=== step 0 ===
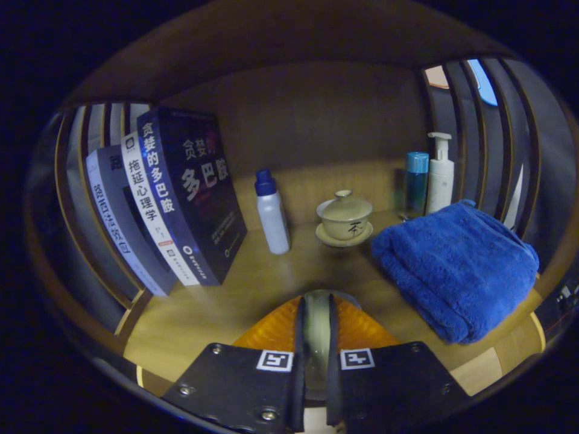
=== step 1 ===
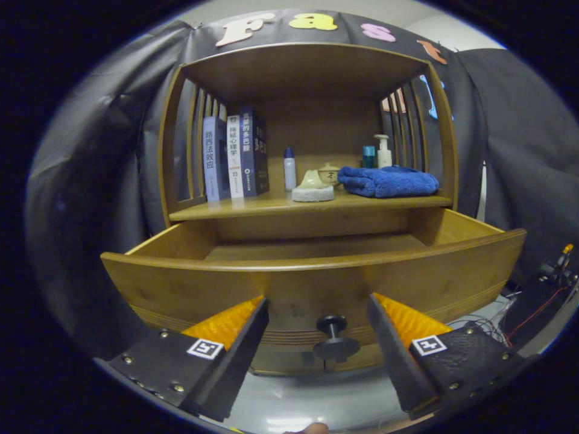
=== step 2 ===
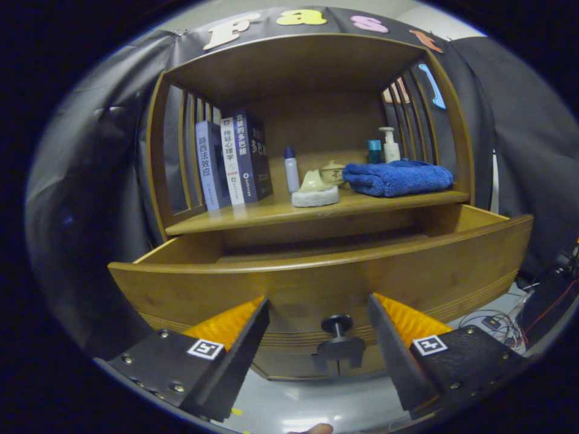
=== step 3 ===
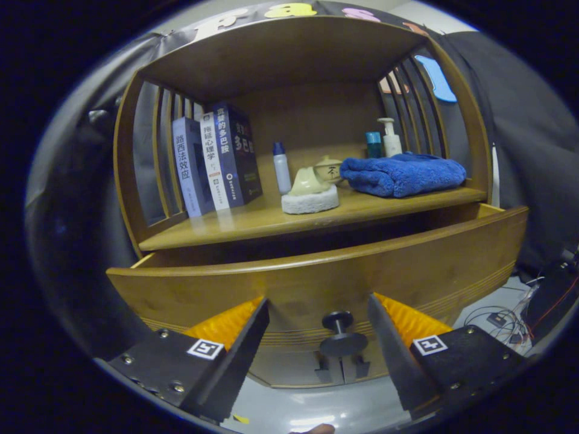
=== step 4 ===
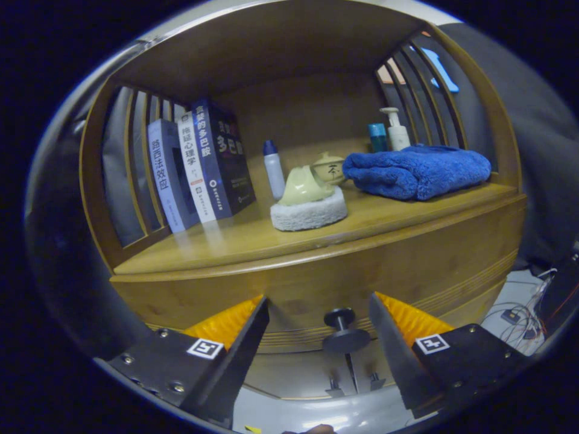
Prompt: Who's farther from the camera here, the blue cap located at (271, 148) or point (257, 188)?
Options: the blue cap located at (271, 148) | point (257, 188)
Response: point (257, 188)

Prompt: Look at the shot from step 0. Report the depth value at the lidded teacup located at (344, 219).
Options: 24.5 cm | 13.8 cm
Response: 24.5 cm

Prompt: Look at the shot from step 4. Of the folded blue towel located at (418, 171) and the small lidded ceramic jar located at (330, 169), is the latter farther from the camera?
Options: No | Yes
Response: Yes

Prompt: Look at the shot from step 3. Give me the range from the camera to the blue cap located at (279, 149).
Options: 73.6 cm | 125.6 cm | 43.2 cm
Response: 43.2 cm

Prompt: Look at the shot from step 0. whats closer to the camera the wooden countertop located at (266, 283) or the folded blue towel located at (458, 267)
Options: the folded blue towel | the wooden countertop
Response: the folded blue towel

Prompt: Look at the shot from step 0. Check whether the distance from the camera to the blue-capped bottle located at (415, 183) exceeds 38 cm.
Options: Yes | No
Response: No

